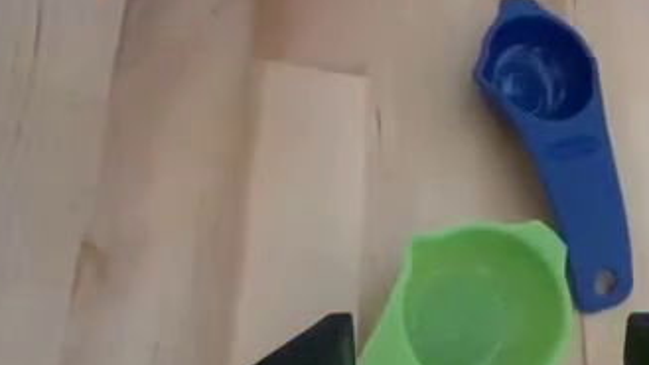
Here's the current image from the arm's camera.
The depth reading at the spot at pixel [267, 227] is 9.3 inches.
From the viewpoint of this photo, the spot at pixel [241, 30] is 10.5 inches away.
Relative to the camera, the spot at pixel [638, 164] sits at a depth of 11.0 inches.
